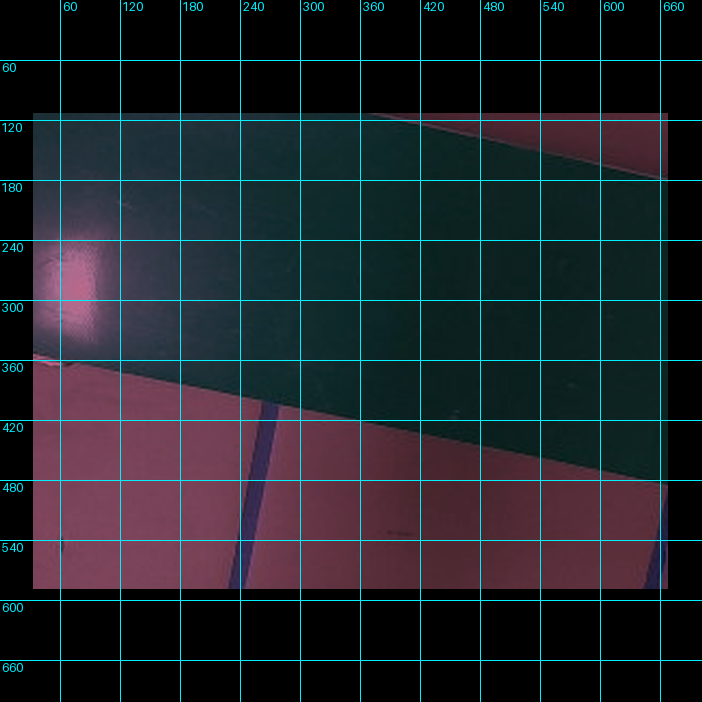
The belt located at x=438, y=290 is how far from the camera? 0.489m
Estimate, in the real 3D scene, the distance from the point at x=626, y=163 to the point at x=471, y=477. 0.198m
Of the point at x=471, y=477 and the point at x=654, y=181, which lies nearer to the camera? the point at x=654, y=181
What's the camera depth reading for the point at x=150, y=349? 0.493m
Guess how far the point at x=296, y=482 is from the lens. 0.573m
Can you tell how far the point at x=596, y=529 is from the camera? 0.577m
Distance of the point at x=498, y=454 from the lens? 0.572m
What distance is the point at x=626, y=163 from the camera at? 0.553m
